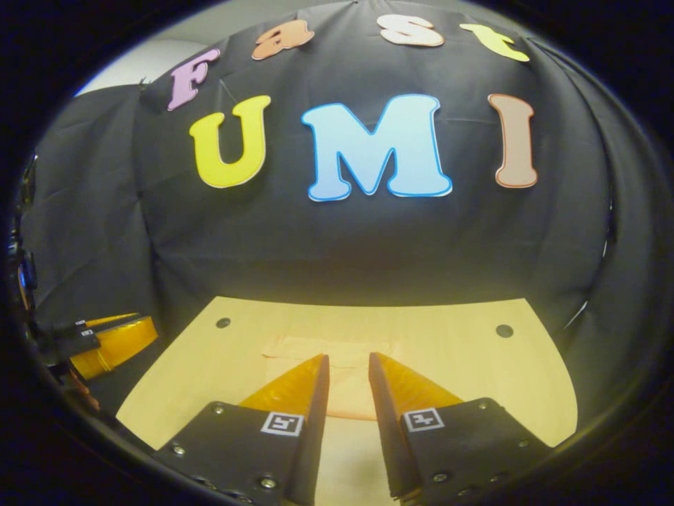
### How far is the point at <187, 268> to the point at <507, 318>?
1: 1145 mm
2: 1992 mm
3: 3468 mm
4: 658 mm
1: 1145 mm

### How far is the point at <212, 408> to the point at <460, 210>?
1: 622 mm
2: 400 mm
1: 622 mm

### How far is the point at <413, 162> to the point at <409, 334>?
1: 1022 mm
2: 506 mm
2: 506 mm

### how about the point at <409, 334>, is it farther than 1400 mm from the camera
1: Yes
2: No
2: No

### Out of the point at <212, 408> and the point at <394, 298>, which is closer in?
1: the point at <394, 298>
2: the point at <212, 408>
2: the point at <212, 408>

### Camera distance of the point at <187, 268>?
1: 481 mm
2: 763 mm
2: 763 mm

### If I'm looking through this camera, how far away is the point at <413, 162>?
1: 324 mm
2: 495 mm
2: 495 mm

